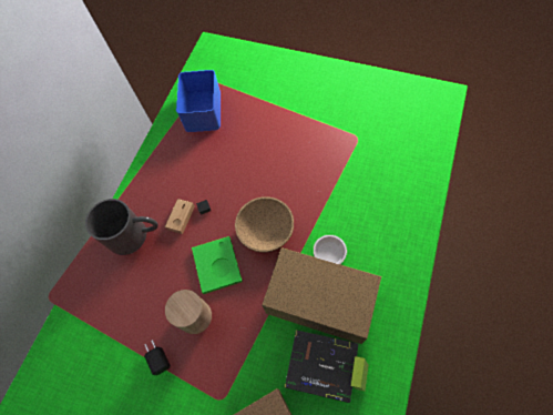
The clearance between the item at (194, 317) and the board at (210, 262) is 0.5in.
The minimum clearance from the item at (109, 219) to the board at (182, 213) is 0.6in.
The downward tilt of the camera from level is 65°.
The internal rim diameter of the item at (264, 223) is 4.1in.
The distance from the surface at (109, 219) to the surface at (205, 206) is 7.4in.
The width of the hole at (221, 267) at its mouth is 1.5in.
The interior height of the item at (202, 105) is 2.5in.
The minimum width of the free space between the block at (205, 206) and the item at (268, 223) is 2.7in.
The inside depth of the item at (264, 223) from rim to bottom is 1.3in.
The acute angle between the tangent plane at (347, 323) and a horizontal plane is 0°.
